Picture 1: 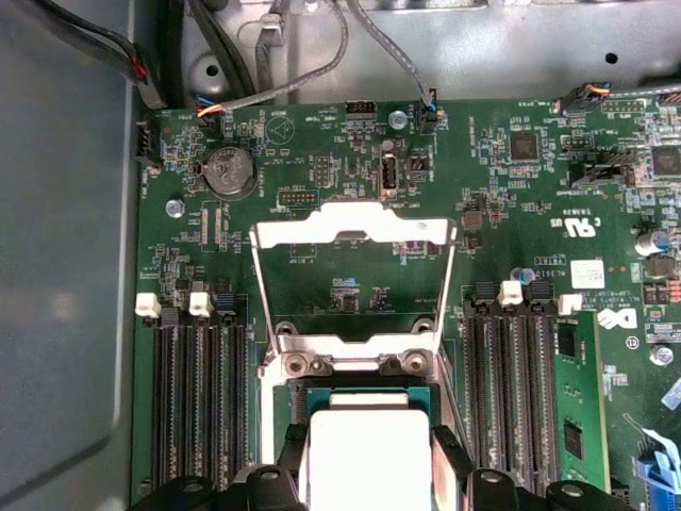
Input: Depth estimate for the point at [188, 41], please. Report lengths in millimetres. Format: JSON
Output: {"answer_mm": 203}
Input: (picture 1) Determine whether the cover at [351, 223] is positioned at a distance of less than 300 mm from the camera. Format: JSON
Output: {"answer": true}
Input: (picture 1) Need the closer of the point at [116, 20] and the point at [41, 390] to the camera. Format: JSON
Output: {"answer": "point at [41, 390]"}
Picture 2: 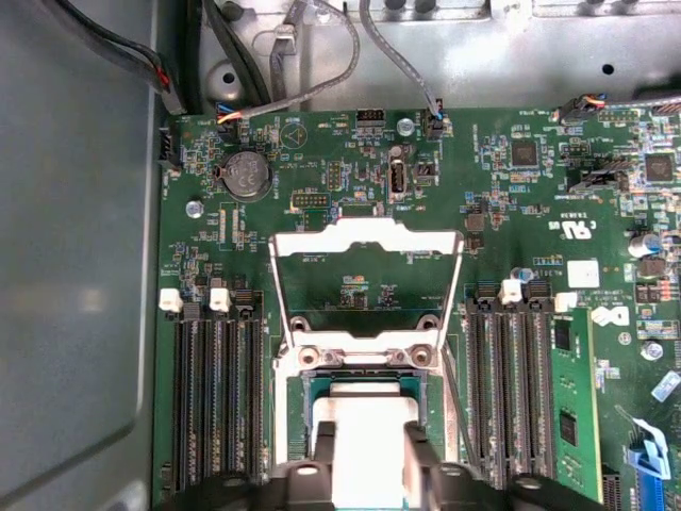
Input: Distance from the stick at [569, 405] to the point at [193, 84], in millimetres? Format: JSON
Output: {"answer_mm": 221}
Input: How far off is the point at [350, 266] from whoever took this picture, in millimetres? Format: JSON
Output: {"answer_mm": 183}
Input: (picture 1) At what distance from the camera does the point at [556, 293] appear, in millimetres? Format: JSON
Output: {"answer_mm": 169}
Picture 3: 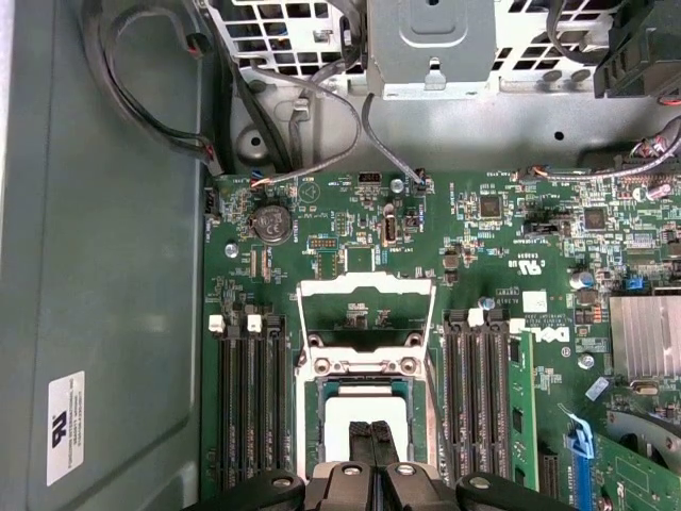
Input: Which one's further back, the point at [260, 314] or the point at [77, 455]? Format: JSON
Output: {"answer": "point at [260, 314]"}
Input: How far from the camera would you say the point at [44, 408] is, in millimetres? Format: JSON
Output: {"answer_mm": 119}
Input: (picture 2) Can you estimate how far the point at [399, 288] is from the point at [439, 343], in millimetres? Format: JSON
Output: {"answer_mm": 29}
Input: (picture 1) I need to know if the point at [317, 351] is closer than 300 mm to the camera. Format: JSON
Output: {"answer": true}
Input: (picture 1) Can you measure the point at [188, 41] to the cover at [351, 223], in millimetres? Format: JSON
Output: {"answer_mm": 147}
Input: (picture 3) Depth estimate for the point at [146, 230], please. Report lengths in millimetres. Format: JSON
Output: {"answer_mm": 181}
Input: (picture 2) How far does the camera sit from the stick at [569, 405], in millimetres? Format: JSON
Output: {"answer_mm": 158}
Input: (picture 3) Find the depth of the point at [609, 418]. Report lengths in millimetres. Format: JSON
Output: {"answer_mm": 203}
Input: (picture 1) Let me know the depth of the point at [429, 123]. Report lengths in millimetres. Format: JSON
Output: {"answer_mm": 167}
